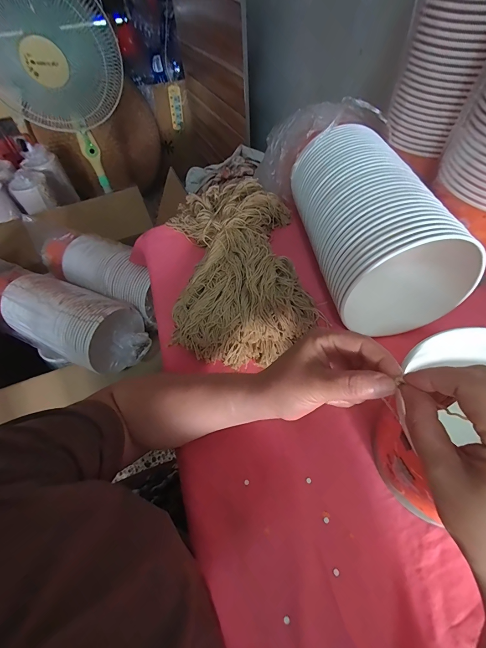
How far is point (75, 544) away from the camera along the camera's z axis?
0.648 ft

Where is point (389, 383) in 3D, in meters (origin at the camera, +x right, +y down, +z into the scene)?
(0.099, 0.040, 0.200)

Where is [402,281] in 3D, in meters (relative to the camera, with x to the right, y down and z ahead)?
(0.223, -0.060, 0.413)

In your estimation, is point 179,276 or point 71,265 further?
point 71,265

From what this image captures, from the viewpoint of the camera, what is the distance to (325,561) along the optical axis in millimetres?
280

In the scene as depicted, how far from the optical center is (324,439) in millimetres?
333

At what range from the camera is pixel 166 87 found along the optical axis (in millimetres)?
1742

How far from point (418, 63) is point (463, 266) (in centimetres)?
29.3

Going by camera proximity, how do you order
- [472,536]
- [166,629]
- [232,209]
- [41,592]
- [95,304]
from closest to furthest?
[472,536] < [41,592] < [166,629] < [232,209] < [95,304]

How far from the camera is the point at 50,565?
186 mm

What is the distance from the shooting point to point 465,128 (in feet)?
1.192

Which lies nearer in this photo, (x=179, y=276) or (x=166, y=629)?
(x=166, y=629)

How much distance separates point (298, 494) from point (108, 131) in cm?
213.2

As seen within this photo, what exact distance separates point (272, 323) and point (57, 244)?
0.764 meters

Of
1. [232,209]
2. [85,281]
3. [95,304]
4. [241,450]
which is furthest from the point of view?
[85,281]

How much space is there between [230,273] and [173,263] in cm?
14.7

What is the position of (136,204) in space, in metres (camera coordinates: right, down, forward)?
(-0.369, -0.413, 1.018)

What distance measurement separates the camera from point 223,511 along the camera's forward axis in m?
0.311

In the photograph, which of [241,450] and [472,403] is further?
[241,450]

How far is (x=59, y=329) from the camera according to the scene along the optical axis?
0.656 m

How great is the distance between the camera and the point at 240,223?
0.483 m

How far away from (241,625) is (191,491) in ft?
0.381

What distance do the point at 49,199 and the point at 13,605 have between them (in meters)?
1.792
